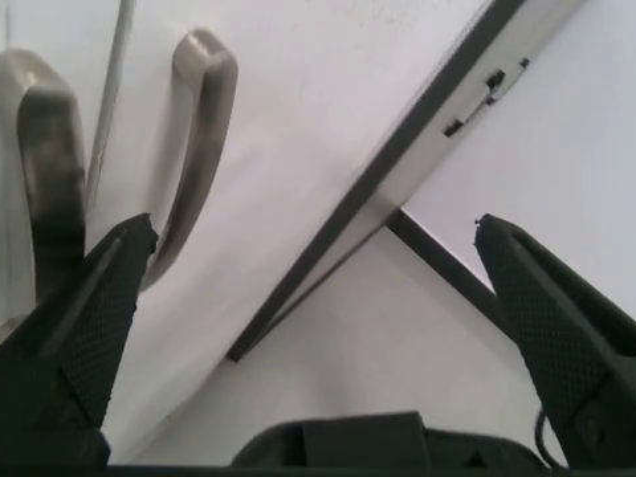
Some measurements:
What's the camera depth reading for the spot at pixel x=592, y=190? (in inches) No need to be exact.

44

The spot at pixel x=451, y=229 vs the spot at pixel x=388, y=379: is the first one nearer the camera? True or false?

false

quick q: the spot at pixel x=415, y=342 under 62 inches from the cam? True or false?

true

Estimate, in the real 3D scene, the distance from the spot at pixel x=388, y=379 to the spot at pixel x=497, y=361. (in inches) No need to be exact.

16

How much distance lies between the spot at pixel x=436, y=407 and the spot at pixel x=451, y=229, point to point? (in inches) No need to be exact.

21

